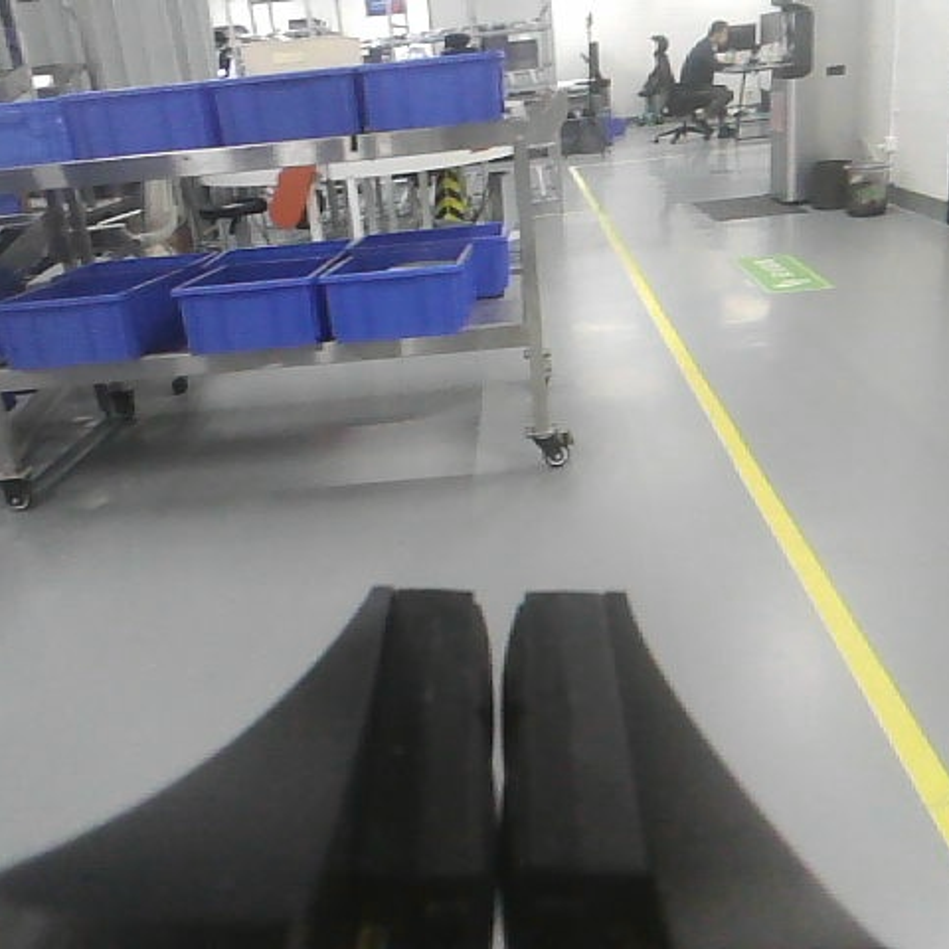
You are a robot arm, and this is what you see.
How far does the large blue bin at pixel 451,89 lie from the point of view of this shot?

235 cm.

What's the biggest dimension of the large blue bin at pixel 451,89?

34 cm.

